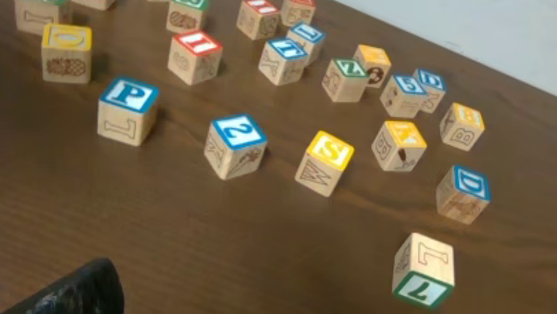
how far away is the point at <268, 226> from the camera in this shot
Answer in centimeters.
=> 30.0 cm.
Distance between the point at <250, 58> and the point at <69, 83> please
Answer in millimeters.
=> 159 mm.
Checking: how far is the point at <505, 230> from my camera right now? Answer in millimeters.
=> 356 mm.
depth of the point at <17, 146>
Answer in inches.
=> 11.5 in.
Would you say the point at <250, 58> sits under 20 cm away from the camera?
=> No.
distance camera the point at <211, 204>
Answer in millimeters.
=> 300 mm.
